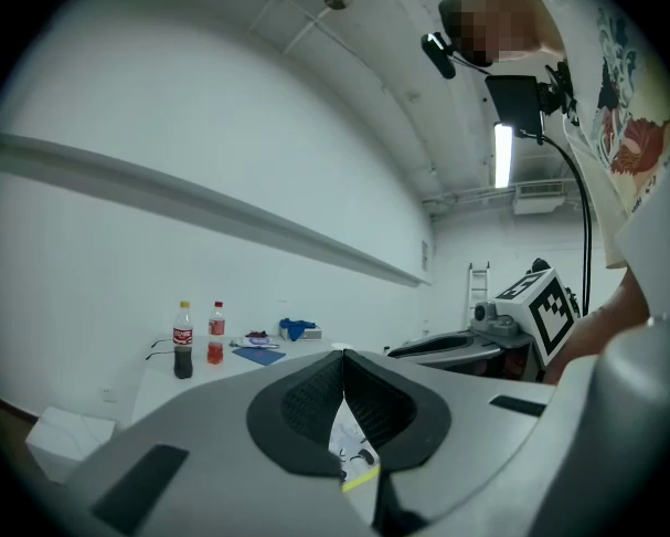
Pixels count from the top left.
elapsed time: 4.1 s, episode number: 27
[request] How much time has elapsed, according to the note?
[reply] The elapsed time is 4.1 s.
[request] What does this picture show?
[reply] A wide-angle view past a grey gripper shows a white room with two drink bottles and some small items on a white table, and a person in a patterned shirt holding another device on the right.
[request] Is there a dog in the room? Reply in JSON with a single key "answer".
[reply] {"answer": "no"}
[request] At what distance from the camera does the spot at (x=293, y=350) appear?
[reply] Somewhere near 2.7 feet.
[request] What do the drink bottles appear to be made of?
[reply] Clear plastic
